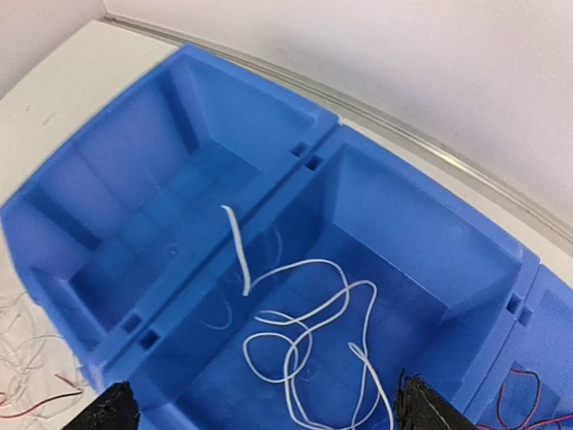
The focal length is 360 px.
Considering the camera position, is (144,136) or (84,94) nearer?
(144,136)

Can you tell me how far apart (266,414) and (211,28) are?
463 millimetres

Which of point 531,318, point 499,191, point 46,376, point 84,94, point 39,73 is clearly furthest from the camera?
point 39,73

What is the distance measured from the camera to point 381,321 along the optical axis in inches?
10.57

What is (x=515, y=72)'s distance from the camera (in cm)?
24.9

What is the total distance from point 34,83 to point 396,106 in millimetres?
521

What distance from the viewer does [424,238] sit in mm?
230

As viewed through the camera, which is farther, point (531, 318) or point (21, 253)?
point (21, 253)

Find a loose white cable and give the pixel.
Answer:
(312, 358)

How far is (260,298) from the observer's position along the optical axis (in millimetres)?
268

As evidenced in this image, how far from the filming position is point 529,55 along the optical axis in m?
0.228

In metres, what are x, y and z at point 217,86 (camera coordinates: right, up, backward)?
(-0.054, 0.102, -0.265)

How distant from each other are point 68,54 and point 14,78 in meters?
0.110

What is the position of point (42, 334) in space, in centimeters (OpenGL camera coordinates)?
(-22.8, -11.2, -26.6)

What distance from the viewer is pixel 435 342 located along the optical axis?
23.8cm

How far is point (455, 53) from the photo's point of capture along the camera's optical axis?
0.902 feet

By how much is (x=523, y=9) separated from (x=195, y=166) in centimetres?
32.5

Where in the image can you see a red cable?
[539, 426]

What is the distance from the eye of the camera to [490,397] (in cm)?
14.5
